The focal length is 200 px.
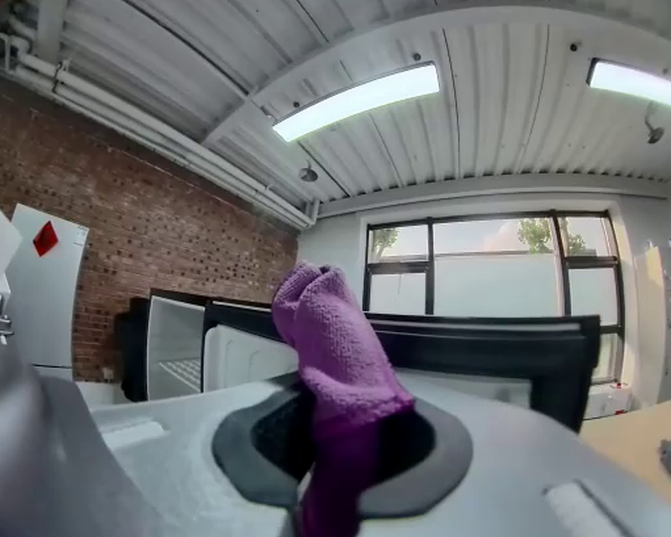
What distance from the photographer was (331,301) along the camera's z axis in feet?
0.32

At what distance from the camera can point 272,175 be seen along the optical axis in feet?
7.76

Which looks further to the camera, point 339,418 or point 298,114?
point 298,114

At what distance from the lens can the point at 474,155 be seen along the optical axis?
1637mm

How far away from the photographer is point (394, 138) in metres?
1.66

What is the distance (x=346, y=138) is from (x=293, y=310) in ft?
6.82

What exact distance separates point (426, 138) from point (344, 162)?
0.89m

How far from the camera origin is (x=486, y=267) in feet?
6.89

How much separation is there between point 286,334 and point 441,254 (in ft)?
8.91

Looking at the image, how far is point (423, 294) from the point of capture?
2.37 metres

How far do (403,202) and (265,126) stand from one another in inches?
71.14

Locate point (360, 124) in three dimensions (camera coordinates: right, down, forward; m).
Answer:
(0.213, -1.292, 1.544)

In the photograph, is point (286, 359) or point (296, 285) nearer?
point (296, 285)

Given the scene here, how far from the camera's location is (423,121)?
1406mm

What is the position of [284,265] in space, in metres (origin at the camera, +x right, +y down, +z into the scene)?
(-0.776, -0.042, 2.952)

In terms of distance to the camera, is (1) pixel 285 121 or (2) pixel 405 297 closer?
(1) pixel 285 121

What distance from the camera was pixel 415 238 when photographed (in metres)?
2.56

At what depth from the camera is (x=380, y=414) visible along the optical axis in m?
0.07

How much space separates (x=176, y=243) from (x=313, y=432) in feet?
7.29

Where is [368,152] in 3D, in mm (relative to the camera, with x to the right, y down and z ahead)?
(335, -1209, 1892)

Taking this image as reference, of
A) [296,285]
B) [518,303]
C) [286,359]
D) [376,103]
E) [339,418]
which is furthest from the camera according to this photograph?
[518,303]

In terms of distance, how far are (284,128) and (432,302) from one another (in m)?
2.41

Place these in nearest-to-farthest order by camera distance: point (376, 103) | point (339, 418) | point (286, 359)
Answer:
1. point (339, 418)
2. point (286, 359)
3. point (376, 103)
